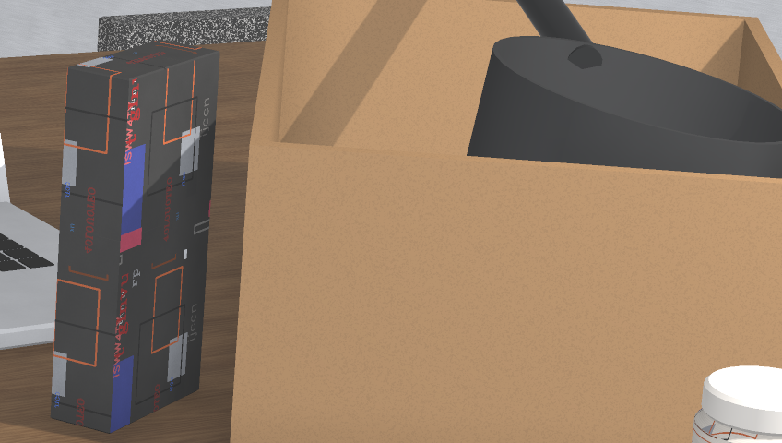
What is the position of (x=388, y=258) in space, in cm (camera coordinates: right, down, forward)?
(-0.1, 1.9, 153.4)

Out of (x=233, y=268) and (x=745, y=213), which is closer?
(x=745, y=213)

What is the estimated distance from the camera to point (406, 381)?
1552mm

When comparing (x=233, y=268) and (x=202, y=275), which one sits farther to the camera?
(x=233, y=268)

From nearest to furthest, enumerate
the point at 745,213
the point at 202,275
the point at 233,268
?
the point at 745,213 → the point at 202,275 → the point at 233,268

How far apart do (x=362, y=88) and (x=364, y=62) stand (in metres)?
0.016

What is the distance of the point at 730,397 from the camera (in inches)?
56.60

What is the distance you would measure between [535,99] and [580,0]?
108.67 inches

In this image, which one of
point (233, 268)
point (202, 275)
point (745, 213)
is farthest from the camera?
point (233, 268)

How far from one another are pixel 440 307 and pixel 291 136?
400mm

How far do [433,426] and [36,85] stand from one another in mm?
827

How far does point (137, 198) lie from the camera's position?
5.169 ft

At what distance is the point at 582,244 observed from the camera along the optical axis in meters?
1.532

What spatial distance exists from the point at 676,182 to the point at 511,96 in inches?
4.33

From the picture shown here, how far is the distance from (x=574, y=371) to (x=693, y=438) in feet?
0.343

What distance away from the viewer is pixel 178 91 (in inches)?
62.64

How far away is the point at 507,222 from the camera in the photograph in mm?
1529

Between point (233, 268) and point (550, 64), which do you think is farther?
point (233, 268)

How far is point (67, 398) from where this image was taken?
1.605m

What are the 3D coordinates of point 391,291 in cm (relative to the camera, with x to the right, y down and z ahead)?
(0.0, 3.5, 153.8)

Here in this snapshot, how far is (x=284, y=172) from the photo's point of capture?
1521 mm

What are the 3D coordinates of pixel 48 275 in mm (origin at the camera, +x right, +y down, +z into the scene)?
(-202, 32, 1813)

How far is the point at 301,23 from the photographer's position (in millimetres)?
1900
